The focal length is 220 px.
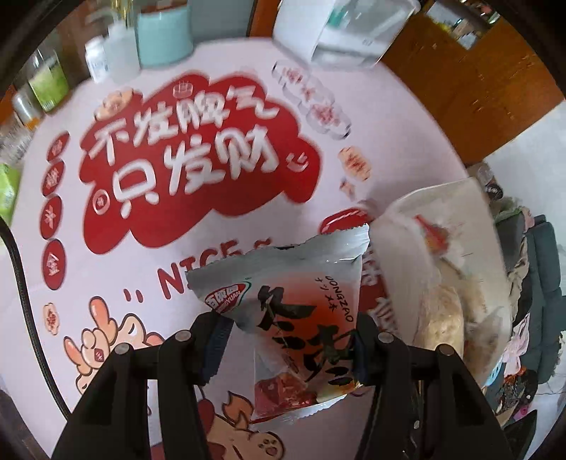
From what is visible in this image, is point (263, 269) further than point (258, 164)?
No

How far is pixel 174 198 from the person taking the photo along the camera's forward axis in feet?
0.72

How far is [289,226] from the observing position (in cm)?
24.5

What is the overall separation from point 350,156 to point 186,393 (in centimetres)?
33.3

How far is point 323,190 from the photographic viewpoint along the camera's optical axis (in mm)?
270

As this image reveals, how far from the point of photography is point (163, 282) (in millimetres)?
196

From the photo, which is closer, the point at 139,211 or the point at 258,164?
the point at 139,211

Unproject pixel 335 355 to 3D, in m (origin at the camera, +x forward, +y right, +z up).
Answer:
(0.082, 0.023, -0.050)

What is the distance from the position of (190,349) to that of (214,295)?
28 millimetres

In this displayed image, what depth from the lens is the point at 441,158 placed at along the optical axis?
0.39m

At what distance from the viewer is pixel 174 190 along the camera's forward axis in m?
0.22

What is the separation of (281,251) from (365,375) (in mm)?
67

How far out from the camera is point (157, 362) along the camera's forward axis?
0.198 ft

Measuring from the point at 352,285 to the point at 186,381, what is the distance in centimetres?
7.7

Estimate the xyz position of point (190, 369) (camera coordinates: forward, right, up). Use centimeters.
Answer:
(6.5, -3.3, -4.8)

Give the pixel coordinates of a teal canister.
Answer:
(163,35)

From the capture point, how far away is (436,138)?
41.5 centimetres

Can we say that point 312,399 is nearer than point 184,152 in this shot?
Yes
